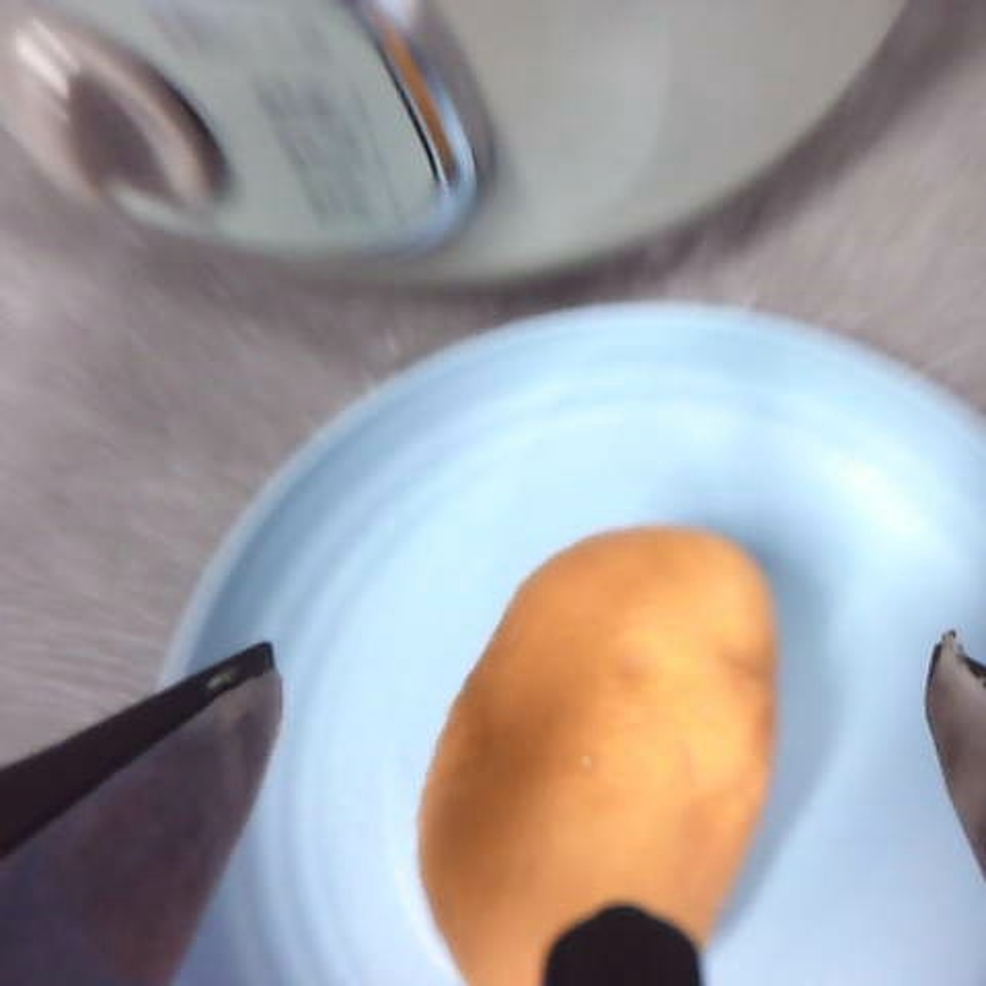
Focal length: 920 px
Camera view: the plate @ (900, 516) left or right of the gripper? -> The plate @ (900, 516)? right.
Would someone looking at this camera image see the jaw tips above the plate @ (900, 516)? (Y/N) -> N.
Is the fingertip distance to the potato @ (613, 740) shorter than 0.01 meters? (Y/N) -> N
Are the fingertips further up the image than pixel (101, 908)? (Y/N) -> Y.
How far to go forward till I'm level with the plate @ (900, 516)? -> 0.080 meters along the approach axis.
